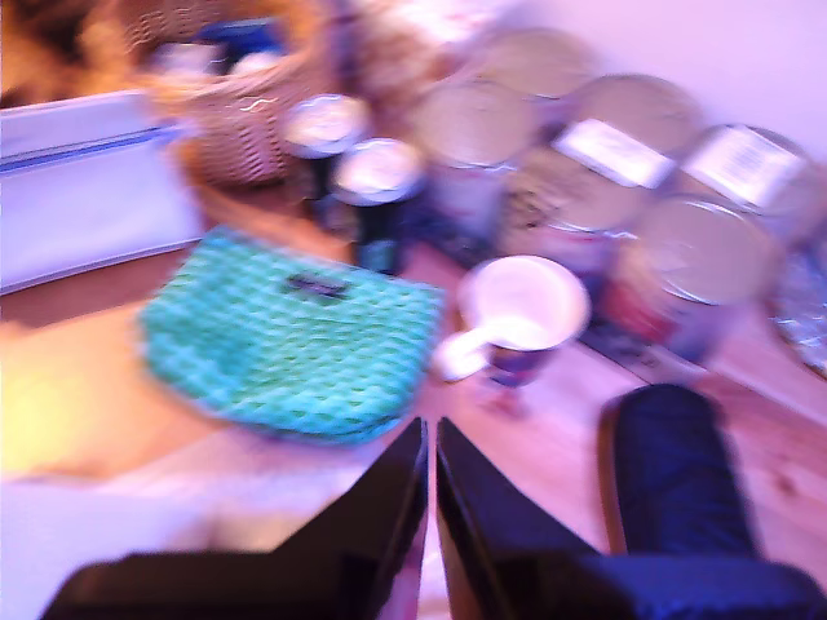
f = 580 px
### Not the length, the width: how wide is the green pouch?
22.0cm

